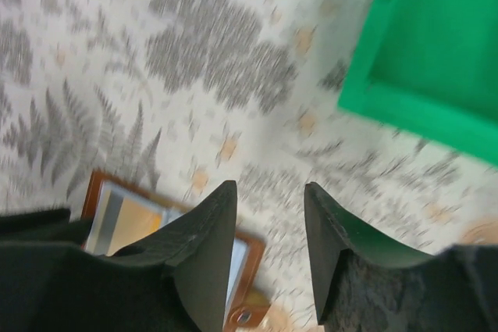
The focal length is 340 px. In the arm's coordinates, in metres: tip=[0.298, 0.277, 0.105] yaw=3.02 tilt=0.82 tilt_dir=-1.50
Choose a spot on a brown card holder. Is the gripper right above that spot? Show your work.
Brown card holder: pixel (250, 304)
Going straight down, the gripper lands at: (300, 163)
Gap right in the image ~ -0.036 m
Gap up in the image ~ -0.105 m
Image right, in the arm's axes = (cos(yaw), sin(yaw)) = (cos(3.02), sin(3.02)) = (-0.993, 0.121)
Image up, in the arm's axes = (-sin(yaw), cos(yaw)) = (-0.121, -0.993)
Move = gap right * image right + gap up * image up = -0.036 * (-0.993, 0.121) + (-0.105) * (-0.121, -0.993) = (0.048, 0.100) m
Goal = tip + move = (0.298, 0.277) + (0.048, 0.100) = (0.346, 0.377) m
Length of the move = sqrt(0.048**2 + 0.100**2) = 0.111 m
Lined up (within 0.02 m)? 0.111 >= 0.02, so no
